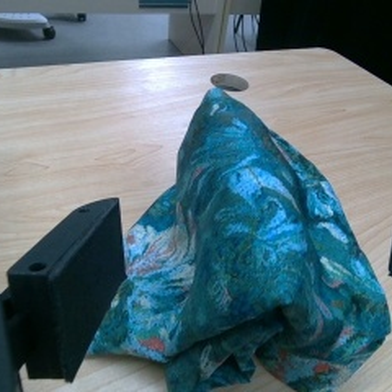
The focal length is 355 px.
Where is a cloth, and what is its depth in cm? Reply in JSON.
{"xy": [248, 245], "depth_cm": 12.7}
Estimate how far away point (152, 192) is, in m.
0.281
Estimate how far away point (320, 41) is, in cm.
130.6
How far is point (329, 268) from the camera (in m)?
0.175
